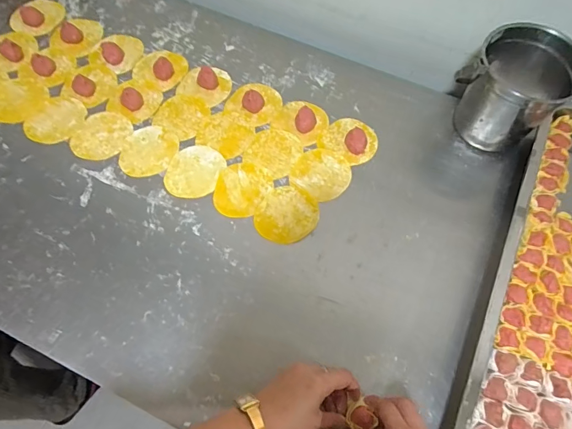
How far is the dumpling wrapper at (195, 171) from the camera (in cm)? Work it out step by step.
Edges: (168, 166), (226, 166)
Physical size ≈ 8.6 cm
Size in pixels = 226 − 168 = 58 px
Focal length ≈ 400 px
Distance from the camera = focal length × physical size ÷ size in pixels = 400 × 8.6 ÷ 58 = 59.3 cm
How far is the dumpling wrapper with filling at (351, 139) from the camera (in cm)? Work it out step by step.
Edges: (326, 128), (374, 155)
Physical size ≈ 8.3 cm
Size in pixels = √((374 − 326)² + (155 − 128)²) = 55 px
Distance from the camera = focal length × physical size ÷ size in pixels = 400 × 8.3 ÷ 55 = 60.4 cm
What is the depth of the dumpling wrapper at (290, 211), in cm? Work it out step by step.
Edges: (304, 191), (270, 241)
Physical size ≈ 8.4 cm
Size in pixels = √((304 − 270)² + (241 − 191)²) = 60 px
Distance from the camera = focal length × physical size ÷ size in pixels = 400 × 8.4 ÷ 60 = 56.0 cm
